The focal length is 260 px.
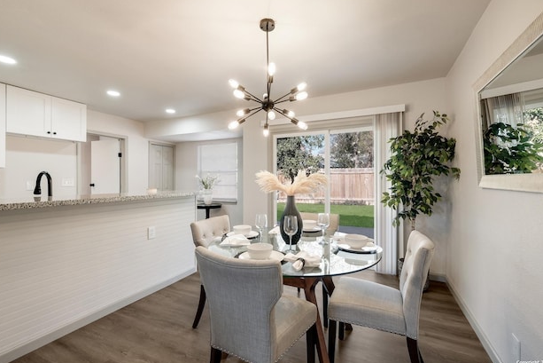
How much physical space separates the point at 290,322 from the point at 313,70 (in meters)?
2.53

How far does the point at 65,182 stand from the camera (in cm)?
416

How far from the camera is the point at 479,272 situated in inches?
80.8

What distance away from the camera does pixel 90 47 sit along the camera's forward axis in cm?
240

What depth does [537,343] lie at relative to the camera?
1.28 metres

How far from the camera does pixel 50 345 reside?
1.97 metres

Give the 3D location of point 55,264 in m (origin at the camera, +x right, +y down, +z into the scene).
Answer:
(-1.72, 0.66, 2.05)

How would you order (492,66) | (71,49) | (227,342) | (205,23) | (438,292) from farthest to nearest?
(438,292), (71,49), (205,23), (492,66), (227,342)

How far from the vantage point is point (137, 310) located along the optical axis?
2.50 m

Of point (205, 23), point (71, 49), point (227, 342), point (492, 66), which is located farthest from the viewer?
point (71, 49)

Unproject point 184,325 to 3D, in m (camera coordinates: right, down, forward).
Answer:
(-0.75, 1.24, 2.23)

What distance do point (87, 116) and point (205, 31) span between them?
10.9ft

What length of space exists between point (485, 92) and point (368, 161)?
2.00 meters

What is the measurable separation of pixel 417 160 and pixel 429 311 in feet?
5.05

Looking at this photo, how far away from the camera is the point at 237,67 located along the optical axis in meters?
2.82

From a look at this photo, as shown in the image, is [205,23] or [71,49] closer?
[205,23]

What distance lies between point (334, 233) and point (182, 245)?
192 centimetres

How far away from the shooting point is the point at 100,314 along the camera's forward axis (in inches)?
92.7

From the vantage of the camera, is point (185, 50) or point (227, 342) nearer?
point (227, 342)

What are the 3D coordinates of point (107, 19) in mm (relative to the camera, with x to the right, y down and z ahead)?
(-1267, -1247, 1991)

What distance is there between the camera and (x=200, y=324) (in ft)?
7.34

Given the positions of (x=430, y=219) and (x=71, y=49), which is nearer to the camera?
(x=71, y=49)

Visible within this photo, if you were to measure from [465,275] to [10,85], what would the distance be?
5.58 m
